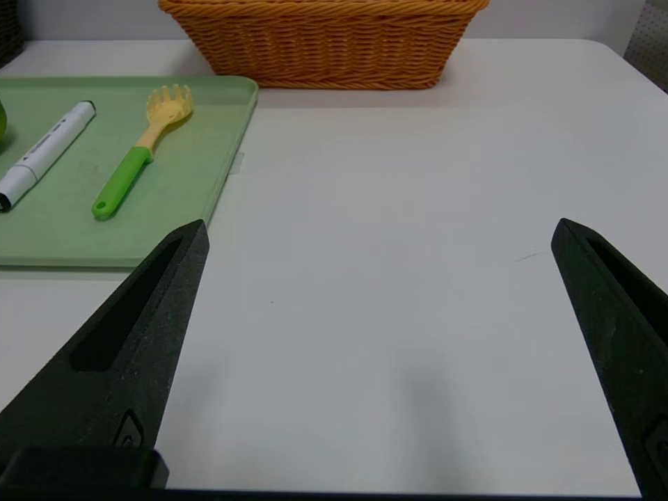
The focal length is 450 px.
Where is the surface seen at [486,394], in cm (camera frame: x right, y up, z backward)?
(6.9, -6.4, -20.0)

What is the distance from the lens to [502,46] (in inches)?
21.23

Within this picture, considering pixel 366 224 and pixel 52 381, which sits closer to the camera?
pixel 52 381

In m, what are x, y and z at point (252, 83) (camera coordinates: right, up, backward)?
(-0.077, 0.160, -0.434)

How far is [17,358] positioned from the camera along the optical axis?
0.22 m

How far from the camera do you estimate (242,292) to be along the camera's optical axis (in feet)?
0.81

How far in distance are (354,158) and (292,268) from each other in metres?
0.13

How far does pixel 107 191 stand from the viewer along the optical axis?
0.30 metres

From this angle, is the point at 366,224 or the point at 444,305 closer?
the point at 444,305

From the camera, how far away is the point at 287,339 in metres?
0.23

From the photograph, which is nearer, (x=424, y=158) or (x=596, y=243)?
(x=596, y=243)

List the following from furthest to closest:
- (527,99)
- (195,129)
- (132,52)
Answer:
(132,52) > (527,99) > (195,129)

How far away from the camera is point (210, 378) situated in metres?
0.21

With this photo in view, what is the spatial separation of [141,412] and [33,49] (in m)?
0.65

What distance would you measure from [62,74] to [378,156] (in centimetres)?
38.4

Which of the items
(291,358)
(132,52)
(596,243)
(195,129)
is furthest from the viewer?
(132,52)

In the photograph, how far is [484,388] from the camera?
0.20 meters

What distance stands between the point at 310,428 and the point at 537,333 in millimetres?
122

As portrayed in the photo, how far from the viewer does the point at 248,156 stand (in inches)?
13.94

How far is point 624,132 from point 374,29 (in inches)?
9.06

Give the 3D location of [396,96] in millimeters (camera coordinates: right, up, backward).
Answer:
(60, 148, -435)

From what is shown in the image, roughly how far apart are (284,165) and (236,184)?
41 millimetres

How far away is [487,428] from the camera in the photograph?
0.19 metres
